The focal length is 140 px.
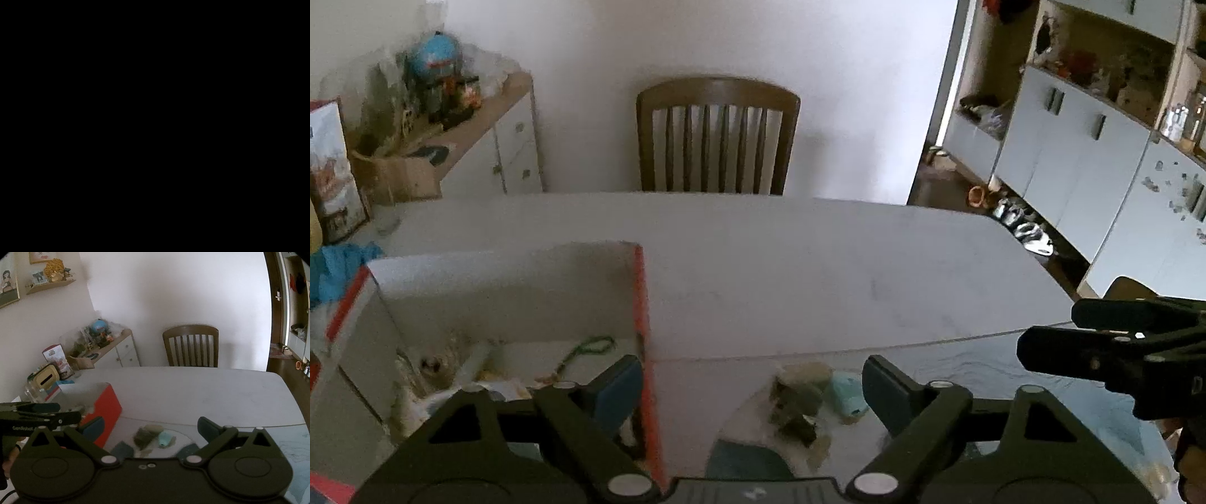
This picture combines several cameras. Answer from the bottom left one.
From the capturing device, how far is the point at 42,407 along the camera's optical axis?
7.73 inches

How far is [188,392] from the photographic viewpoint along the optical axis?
0.47m

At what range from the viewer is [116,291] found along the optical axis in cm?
108.3

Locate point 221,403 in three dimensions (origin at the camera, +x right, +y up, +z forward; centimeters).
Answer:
(20.7, -5.9, 39.1)

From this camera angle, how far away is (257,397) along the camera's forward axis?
365 millimetres

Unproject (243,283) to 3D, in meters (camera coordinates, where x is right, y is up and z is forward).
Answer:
(0.701, 0.766, 0.729)

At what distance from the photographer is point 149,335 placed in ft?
4.18

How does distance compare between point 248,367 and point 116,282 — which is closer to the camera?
point 116,282

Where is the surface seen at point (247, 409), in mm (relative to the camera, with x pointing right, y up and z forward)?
(276, -72, 347)

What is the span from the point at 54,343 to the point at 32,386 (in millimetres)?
599

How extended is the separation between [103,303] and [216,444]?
146.5 centimetres

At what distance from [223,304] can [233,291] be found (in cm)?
14.8

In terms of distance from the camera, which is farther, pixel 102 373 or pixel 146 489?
pixel 102 373

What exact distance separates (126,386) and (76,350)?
0.66 metres

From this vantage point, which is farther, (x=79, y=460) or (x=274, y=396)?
(x=274, y=396)

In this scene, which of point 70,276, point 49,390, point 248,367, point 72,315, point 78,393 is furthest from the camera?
point 248,367

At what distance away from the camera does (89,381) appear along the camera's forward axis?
2.287ft

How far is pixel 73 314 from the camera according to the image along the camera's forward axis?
1.01 meters

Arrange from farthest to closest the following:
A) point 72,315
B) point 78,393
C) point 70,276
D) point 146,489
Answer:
point 72,315 → point 70,276 → point 78,393 → point 146,489

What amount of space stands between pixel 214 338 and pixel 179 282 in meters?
0.52

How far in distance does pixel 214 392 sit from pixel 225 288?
0.92 meters

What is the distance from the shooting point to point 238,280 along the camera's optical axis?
0.73 meters

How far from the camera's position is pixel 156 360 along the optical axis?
1.41 metres
